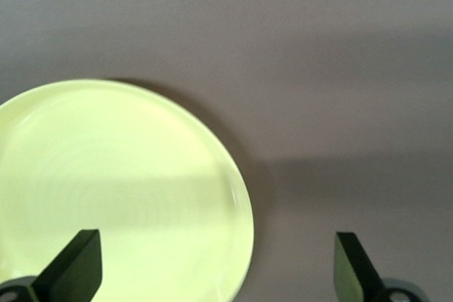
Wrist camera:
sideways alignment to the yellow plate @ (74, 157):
96 mm to the left
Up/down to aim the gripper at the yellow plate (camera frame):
up
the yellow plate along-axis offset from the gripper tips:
83 mm
